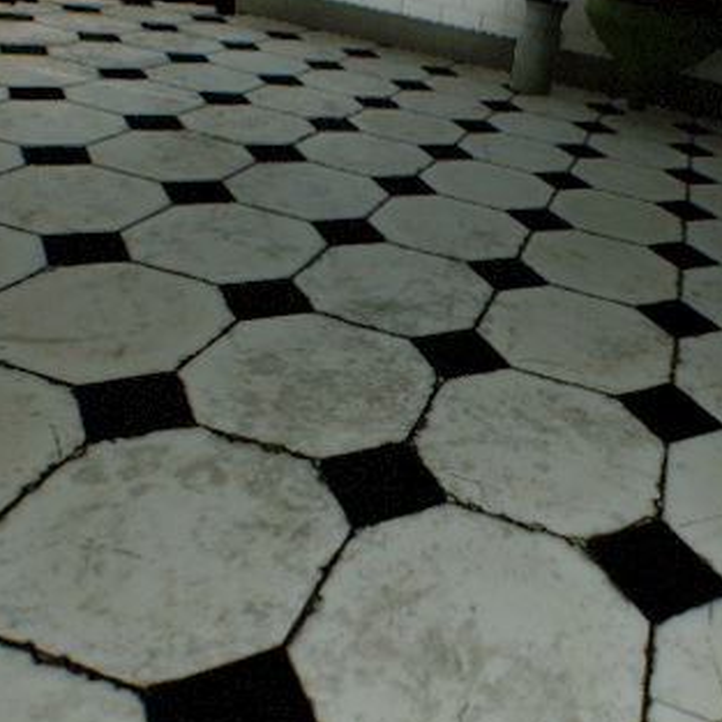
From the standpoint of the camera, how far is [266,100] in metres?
2.81

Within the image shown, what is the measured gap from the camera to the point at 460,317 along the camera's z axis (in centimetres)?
154

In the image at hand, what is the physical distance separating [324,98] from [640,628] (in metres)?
2.50

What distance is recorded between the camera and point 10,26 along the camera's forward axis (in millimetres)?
3306

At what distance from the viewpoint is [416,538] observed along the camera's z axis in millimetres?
1001

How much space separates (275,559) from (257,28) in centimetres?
358

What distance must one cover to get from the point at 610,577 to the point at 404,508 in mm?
301

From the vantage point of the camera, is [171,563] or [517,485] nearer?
[171,563]

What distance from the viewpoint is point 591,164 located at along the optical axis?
8.49ft

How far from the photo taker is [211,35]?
3.66m

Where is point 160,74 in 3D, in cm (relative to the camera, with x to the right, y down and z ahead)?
(-72, -106, 294)

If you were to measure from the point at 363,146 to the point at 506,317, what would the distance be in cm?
113

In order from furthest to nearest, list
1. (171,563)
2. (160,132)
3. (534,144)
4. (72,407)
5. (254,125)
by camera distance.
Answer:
(534,144)
(254,125)
(160,132)
(72,407)
(171,563)

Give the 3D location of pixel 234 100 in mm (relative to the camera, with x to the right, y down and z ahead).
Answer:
(-428, -921, 2760)

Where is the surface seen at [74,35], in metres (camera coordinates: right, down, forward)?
(-1.14, -1.33, 3.31)

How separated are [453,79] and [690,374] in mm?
2506

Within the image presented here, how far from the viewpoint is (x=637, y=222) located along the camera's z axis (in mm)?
2136

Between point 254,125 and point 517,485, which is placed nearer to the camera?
point 517,485

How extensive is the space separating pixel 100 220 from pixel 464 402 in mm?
990

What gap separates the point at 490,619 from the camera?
0.89m

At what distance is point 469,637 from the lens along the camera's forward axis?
0.87 m

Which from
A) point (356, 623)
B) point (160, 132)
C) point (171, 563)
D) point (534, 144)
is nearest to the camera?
point (356, 623)

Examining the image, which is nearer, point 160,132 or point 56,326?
point 56,326
